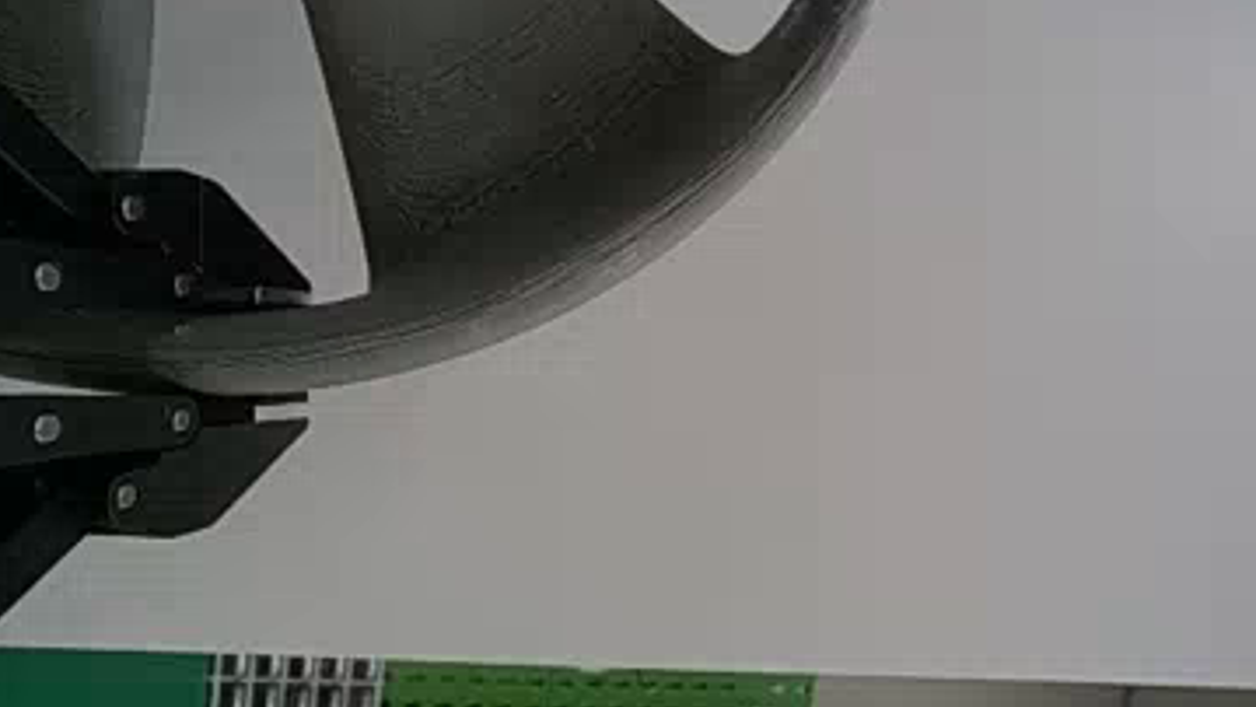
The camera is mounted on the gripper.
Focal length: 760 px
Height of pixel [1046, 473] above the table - 0.0 centimetres.
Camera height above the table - 30.1 centimetres.
